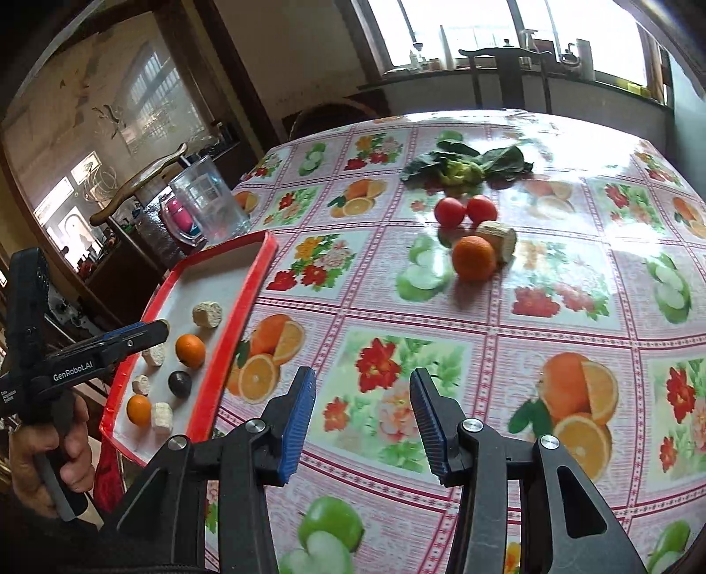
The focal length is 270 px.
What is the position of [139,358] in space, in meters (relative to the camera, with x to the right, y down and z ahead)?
(-0.311, 0.077, 0.283)

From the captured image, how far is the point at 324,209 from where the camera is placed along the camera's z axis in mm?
371

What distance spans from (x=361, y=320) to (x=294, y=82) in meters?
1.850

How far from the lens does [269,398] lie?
0.198 metres

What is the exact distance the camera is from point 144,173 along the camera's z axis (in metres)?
0.594

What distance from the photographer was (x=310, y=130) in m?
1.574

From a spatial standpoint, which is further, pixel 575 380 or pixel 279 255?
pixel 279 255

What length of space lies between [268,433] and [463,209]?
0.253 metres

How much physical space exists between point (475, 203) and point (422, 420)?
0.727 ft

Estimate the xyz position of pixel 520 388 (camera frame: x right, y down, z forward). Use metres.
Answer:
(0.102, 0.054, 0.146)

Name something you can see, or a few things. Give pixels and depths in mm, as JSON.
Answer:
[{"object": "loose orange fruit", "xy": [474, 258], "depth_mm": 191}, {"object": "flowered plastic tablecloth", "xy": [551, 322], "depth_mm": 163}, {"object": "pale ribbed chunk", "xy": [498, 239], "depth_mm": 196}]

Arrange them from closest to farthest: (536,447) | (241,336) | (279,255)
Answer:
(536,447) → (241,336) → (279,255)

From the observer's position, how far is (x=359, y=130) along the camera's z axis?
0.434 m

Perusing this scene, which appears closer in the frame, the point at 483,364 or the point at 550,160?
the point at 483,364

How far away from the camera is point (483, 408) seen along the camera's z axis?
0.147 metres

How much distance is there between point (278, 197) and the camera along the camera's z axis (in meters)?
0.445

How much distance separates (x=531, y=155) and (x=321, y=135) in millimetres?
393

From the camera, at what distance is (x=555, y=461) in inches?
2.09
